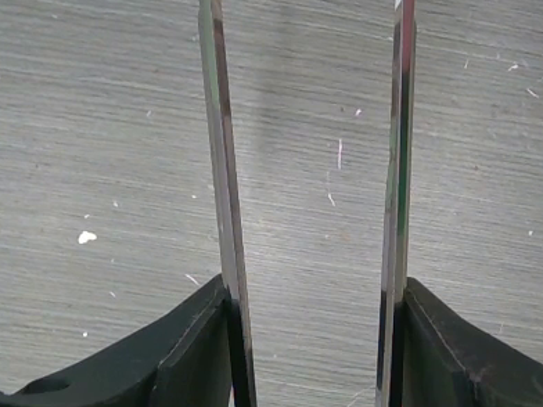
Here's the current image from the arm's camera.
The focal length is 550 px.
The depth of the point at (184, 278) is 327 millimetres.
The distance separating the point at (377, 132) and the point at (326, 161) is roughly 33 millimetres.
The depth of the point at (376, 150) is 301 millimetres.
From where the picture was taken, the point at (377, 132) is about 298 millimetres away.
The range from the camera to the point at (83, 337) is 341 millimetres.
